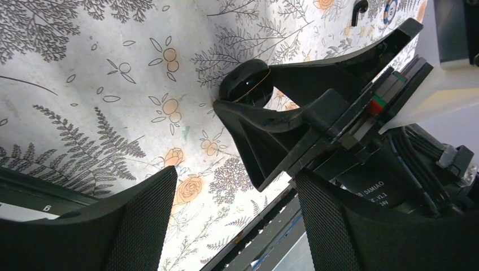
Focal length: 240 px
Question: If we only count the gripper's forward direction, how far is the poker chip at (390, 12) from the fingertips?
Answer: 319 millimeters

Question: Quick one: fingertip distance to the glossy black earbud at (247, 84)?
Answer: 80 millimeters

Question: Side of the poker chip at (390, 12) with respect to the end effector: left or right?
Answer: Right

